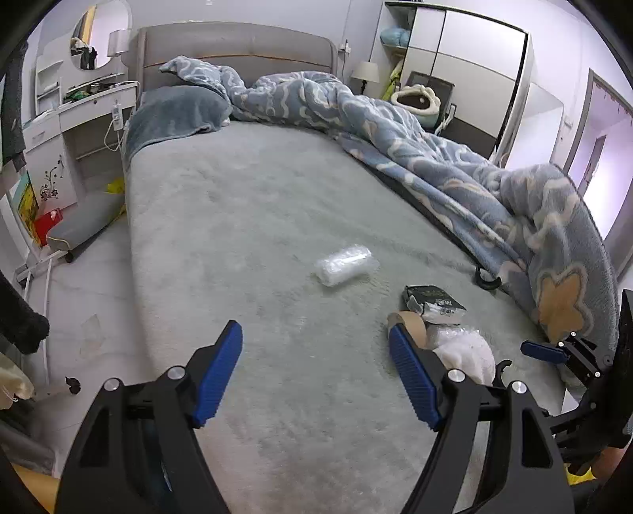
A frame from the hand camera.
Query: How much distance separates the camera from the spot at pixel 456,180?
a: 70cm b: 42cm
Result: b
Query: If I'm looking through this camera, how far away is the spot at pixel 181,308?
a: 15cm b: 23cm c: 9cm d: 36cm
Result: b
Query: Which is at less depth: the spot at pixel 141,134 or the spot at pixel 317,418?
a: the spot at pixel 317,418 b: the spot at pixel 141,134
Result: a
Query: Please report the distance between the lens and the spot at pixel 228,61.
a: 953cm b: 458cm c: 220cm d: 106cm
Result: d
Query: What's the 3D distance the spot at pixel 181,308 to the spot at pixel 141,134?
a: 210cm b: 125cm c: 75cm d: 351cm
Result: c
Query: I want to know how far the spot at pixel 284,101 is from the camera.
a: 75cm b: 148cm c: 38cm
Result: a
